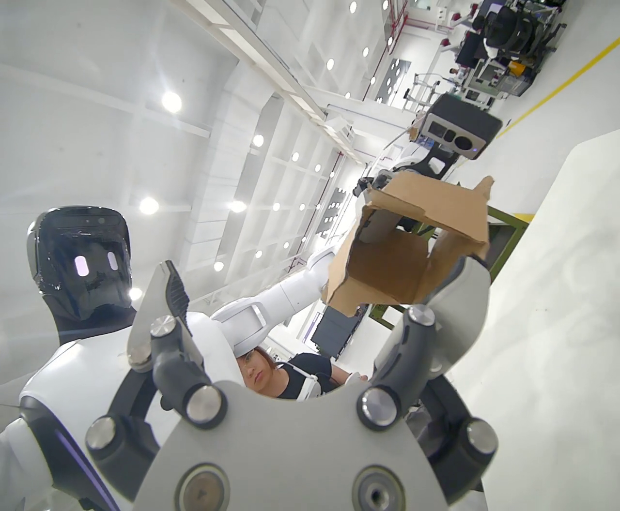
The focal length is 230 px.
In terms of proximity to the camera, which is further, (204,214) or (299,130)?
(299,130)

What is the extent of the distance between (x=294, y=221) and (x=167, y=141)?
11.804ft

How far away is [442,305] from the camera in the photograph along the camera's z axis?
0.260ft

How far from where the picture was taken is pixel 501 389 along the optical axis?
14.41 inches

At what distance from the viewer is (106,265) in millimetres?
422

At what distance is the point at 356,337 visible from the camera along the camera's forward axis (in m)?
4.122

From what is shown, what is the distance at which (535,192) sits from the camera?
1.450m

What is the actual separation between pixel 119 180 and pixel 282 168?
3093 millimetres

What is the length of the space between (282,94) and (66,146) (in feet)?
11.398

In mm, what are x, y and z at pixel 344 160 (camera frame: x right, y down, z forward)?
(1117, -2312, 6621)

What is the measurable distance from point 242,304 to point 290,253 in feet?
21.228

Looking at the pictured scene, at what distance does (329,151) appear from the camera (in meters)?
6.406

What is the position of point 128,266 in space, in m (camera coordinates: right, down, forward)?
(-0.372, 0.054, 0.475)

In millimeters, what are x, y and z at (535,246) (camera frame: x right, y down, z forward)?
(486, 13, 454)

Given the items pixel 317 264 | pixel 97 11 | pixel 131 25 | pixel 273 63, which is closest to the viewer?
pixel 317 264

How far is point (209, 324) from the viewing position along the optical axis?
0.436 metres

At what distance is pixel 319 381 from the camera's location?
852 millimetres

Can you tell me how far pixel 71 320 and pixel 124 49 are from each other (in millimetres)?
3853

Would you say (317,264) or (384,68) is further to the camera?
(384,68)

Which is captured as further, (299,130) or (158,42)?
(299,130)

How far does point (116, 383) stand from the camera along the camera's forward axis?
0.894 ft

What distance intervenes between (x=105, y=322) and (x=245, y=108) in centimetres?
455.4

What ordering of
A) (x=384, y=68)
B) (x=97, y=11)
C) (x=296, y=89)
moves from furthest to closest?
1. (x=384, y=68)
2. (x=296, y=89)
3. (x=97, y=11)
